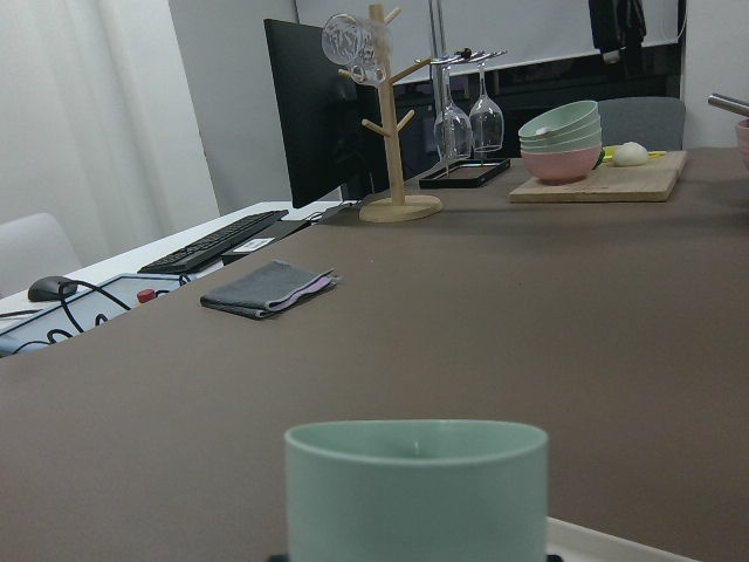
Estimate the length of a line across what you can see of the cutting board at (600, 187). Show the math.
True size ≈ 25.3 cm
Edges: (519, 202), (678, 174)
Size in the image = sqrt((678 - 519)^2 + (202 - 174)^2) = 161 px
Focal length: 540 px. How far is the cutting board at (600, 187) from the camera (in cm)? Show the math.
Depth = focal length * true size / size in the image = 540 * 25.3 / 161 = 84.9 cm
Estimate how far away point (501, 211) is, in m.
0.878
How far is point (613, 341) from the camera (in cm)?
44.1
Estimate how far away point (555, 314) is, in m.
0.502
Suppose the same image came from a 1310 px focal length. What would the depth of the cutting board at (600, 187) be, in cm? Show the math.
Depth = focal length * true size / size in the image = 1310 * 25.3 / 161 = 205.9 cm
